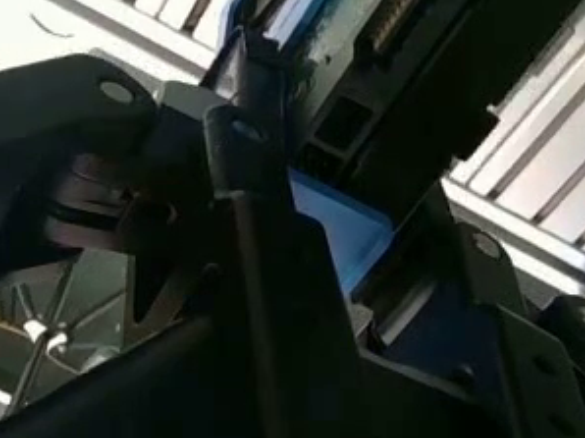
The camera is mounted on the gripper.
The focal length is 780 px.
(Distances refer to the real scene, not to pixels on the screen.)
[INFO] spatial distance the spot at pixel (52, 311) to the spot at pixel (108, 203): 125.8 centimetres.
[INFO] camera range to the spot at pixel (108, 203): 10.8 centimetres.
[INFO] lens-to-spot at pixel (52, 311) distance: 129.9 centimetres.
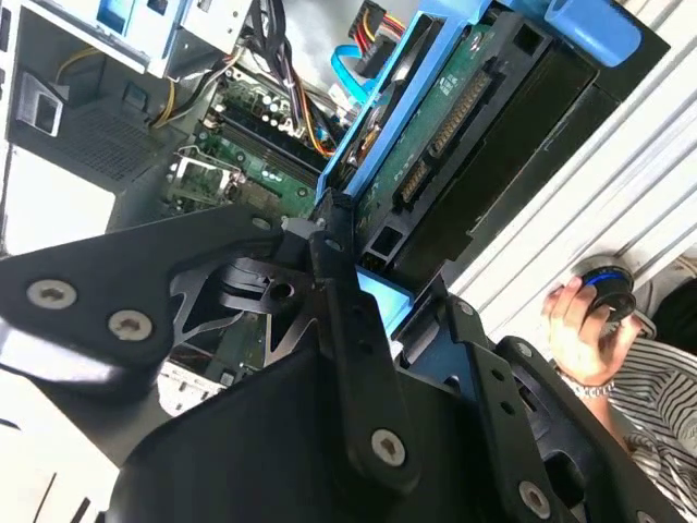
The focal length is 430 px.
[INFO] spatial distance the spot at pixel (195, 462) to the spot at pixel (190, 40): 30.3 centimetres.
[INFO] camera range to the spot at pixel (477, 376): 9.1 centimetres.
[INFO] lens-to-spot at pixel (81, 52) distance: 35.1 centimetres.
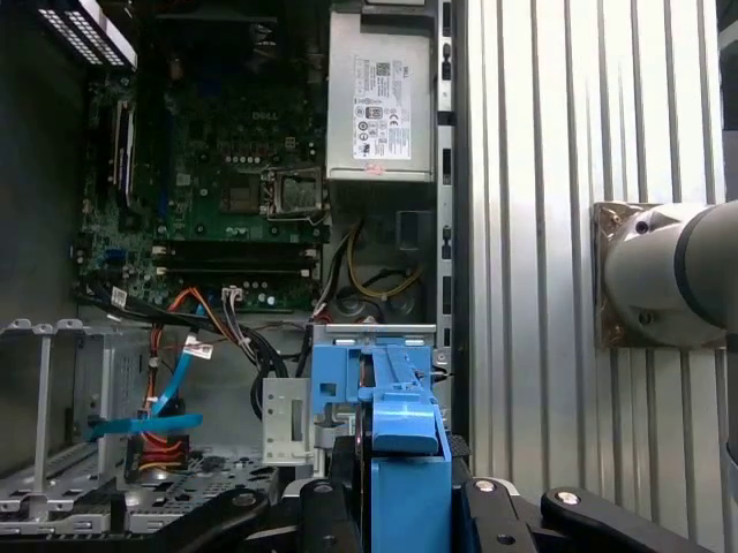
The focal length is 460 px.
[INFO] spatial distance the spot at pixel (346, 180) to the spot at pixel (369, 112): 5.4 centimetres.
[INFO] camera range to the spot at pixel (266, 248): 46.0 centimetres.
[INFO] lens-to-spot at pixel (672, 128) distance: 52.0 centimetres.
